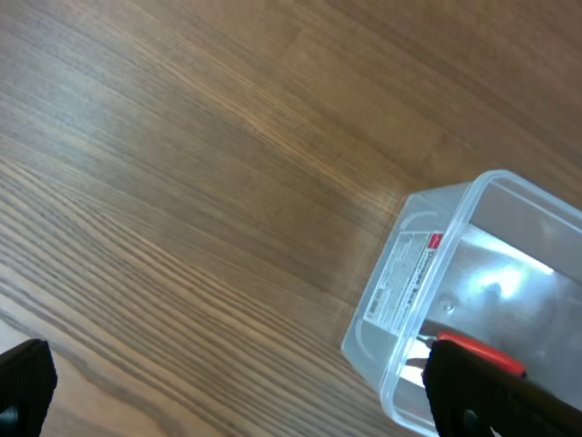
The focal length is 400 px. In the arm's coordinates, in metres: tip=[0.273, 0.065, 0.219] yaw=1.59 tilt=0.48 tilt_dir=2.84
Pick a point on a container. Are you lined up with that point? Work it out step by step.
Container: pixel (502, 267)
Spot straight below the gripper: (195, 258)
Error right in the picture ≈ 0.291 m
Error up in the picture ≈ -0.011 m
Picture right, in the arm's axes = (cos(yaw), sin(yaw)) = (cos(1.59), sin(1.59)) = (-0.019, 1.000)
Picture up, in the arm's axes = (-sin(yaw), cos(yaw)) = (-1.000, -0.019)
Move = error right × picture right + error up × picture up = 0.291 × (-0.019, 1.000) + (-0.011) × (-1.000, -0.019) = (0.005, 0.291) m
New position = tip + move = (0.273, 0.065) + (0.005, 0.291) = (0.278, 0.356) m
Distance to move = √(0.005² + 0.291²) = 0.291 m
Lined up (within 0.02 m)? 0.291 ≥ 0.02, so no
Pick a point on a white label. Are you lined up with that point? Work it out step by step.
White label: pixel (416, 244)
Spot straight below the gripper: (195, 258)
Error right in the picture ≈ 0.163 m
Error up in the picture ≈ 0.016 m
Picture right, in the arm's axes = (cos(yaw), sin(yaw)) = (cos(1.59), sin(1.59)) = (-0.019, 1.000)
Picture up, in the arm's axes = (-sin(yaw), cos(yaw)) = (-1.000, -0.019)
Move = error right × picture right + error up × picture up = 0.163 × (-0.019, 1.000) + 0.016 × (-1.000, -0.019) = (-0.019, 0.163) m
New position = tip + move = (0.273, 0.065) + (-0.019, 0.163) = (0.254, 0.228) m
Distance to move = √((-0.019)² + 0.163²) = 0.164 m
Lined up (within 0.02 m)? 0.164 ≥ 0.02, so no
